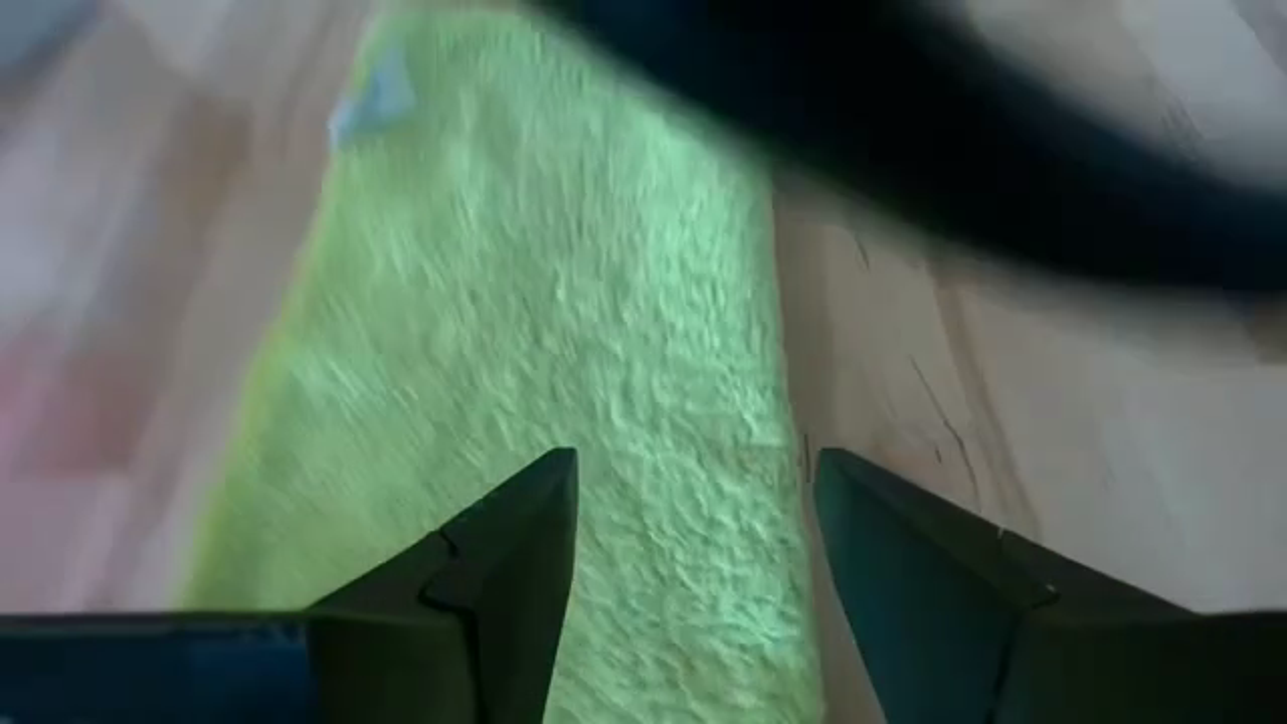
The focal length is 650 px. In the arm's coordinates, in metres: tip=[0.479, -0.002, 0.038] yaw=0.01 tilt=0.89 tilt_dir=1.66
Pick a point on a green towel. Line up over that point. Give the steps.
Green towel: at (529, 312)
Where the gripper would land: (711, 553)
Error right in the picture ≈ -0.047 m
Error up in the picture ≈ 0.067 m
Picture right, in the arm's axes = (cos(yaw), sin(yaw)) = (cos(0.01), sin(0.01)) = (1.000, 0.010)
Picture up, in the arm's axes = (-sin(yaw), cos(yaw)) = (-0.010, 1.000)
Move = error right · picture right + error up · picture up = -0.047 · (1.000, 0.010) + 0.067 · (-0.010, 1.000) = (-0.048, 0.067) m
Goal = tip + move = (0.479, -0.002) + (-0.048, 0.067) = (0.431, 0.065) m
Distance to move = √((-0.048)² + 0.067²) = 0.082 m
Lined up before the move (within 0.02 m)? 0.082 ≥ 0.02, so no
